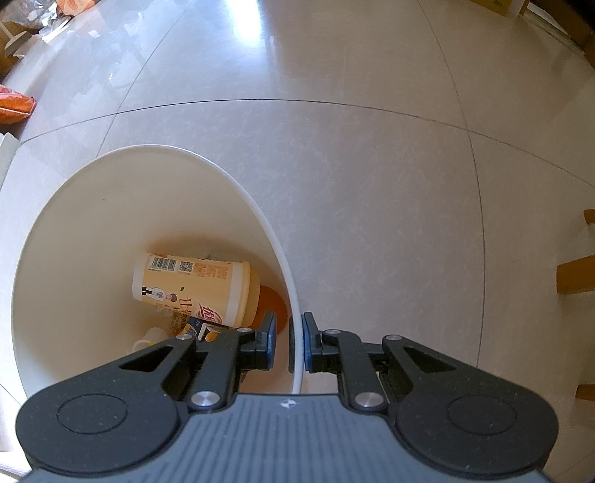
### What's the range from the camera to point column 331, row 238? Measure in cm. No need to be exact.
Roughly 38 cm from the viewpoint.

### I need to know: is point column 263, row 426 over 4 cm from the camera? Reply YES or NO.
YES

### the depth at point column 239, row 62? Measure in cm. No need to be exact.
I'd say 49 cm.

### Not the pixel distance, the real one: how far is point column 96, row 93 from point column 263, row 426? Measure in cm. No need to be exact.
About 88 cm.

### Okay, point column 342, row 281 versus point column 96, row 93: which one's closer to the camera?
Point column 342, row 281 is nearer the lens.

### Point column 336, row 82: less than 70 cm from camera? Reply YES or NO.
YES

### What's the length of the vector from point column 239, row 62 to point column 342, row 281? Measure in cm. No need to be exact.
Just about 51 cm.

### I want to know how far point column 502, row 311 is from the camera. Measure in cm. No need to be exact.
I'd estimate 35 cm.

